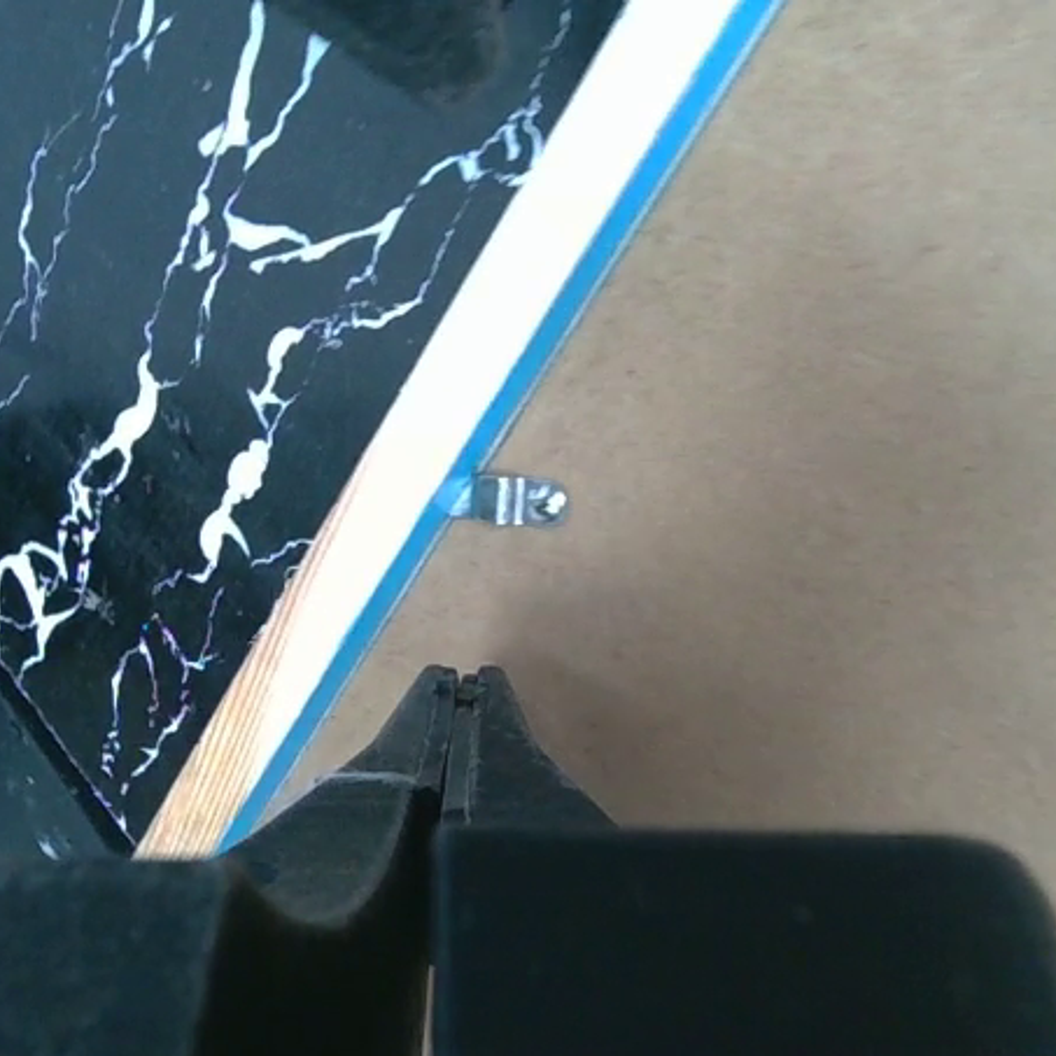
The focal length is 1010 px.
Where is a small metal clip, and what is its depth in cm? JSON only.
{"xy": [504, 500], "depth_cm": 16.1}
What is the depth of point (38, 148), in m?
0.226
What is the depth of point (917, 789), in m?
0.135
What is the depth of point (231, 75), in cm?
19.6
